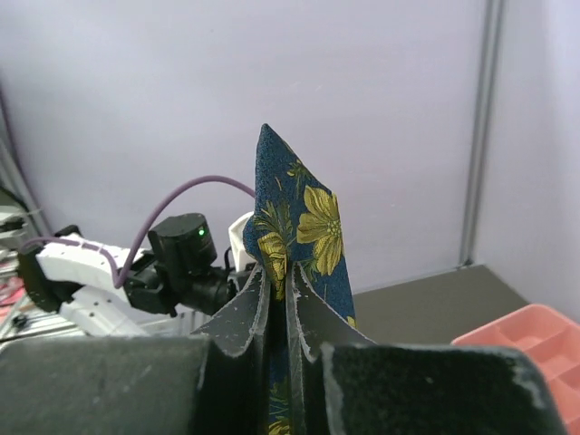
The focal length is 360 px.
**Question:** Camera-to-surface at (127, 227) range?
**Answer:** 81.2 cm or so.

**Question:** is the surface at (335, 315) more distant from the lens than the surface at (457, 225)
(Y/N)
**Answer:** N

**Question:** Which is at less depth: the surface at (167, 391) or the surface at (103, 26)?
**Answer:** The surface at (167, 391), it seems.

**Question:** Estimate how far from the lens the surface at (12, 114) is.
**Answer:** The camera is 66.3 cm from the surface at (12, 114).

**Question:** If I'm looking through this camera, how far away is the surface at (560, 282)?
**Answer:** It's roughly 71.8 cm from the lens.

